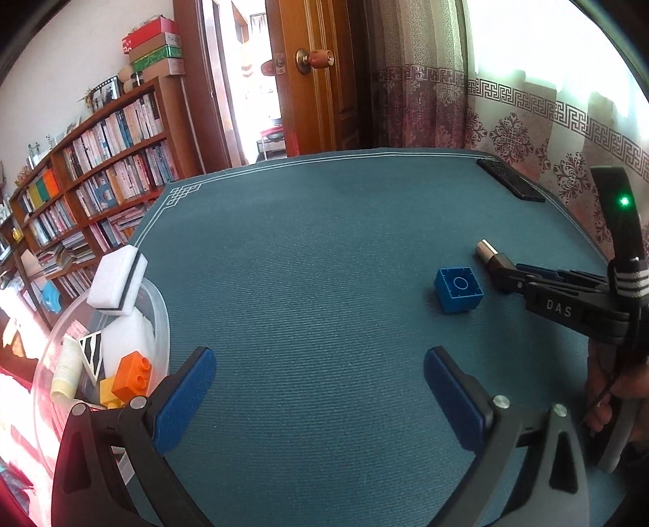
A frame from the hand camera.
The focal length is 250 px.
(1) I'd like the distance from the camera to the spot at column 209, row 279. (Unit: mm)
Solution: Approx. 231 mm.
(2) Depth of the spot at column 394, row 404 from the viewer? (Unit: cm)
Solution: Approx. 13.9 cm.
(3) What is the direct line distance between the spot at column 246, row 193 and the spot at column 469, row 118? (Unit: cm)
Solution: Approx. 57.4 cm.
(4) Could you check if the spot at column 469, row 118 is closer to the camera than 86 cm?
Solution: Yes.
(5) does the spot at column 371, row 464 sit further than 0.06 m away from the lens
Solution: Yes.
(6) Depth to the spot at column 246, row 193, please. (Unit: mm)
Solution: Approx. 355 mm.
